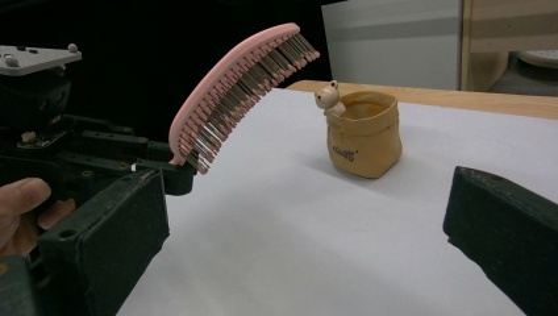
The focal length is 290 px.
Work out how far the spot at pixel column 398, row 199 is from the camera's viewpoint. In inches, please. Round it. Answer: Close to 11 inches.
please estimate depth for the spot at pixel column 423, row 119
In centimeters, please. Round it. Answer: It's roughly 39 centimeters from the lens.
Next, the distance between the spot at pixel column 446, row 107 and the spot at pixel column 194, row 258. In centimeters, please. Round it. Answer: ~41 centimeters
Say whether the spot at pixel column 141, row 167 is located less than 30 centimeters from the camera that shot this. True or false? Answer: True
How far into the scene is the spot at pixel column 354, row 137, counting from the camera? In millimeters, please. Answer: Depth: 296 millimeters.
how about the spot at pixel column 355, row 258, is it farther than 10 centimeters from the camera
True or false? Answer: True
